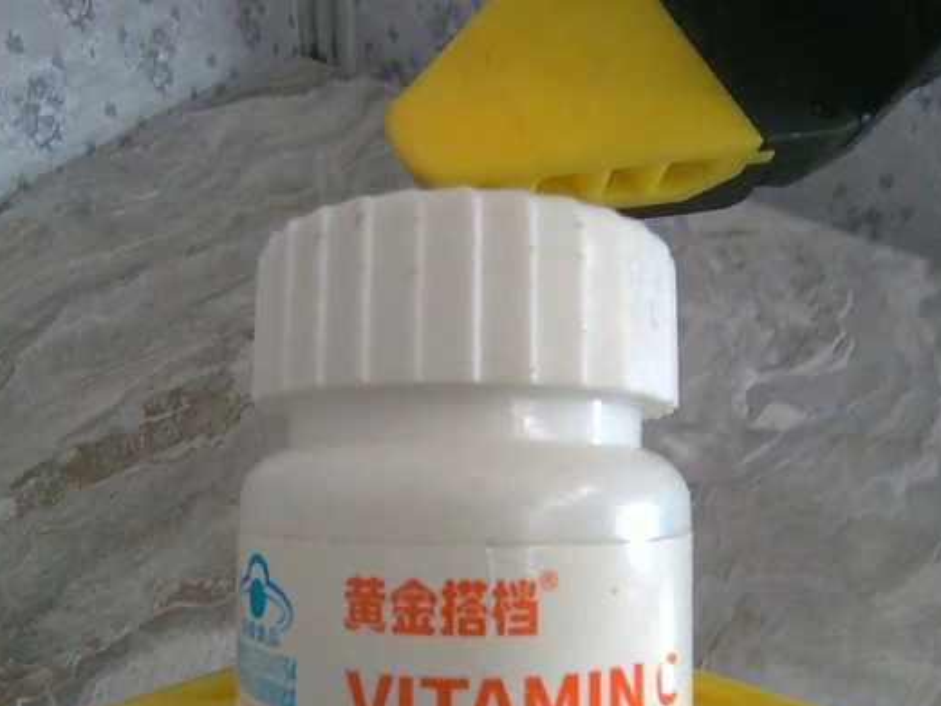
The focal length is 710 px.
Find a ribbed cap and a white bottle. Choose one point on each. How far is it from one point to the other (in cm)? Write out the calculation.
Ribbed cap: pixel (439, 287), depth ≈ 5.1 cm
White bottle: pixel (465, 546), depth ≈ 5.0 cm
Offset in the image plane ≈ 1.9 cm
Depth offset = 5.1 - 5.0 = 0.1 cm
Total distance = sqrt(offset in the image plane^2 + depth offset^2) = sqrt(1.9^2 + 0.1^2) = 1.9 cm
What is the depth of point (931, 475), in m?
0.381
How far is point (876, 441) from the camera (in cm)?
39.5
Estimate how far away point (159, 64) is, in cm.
56.5
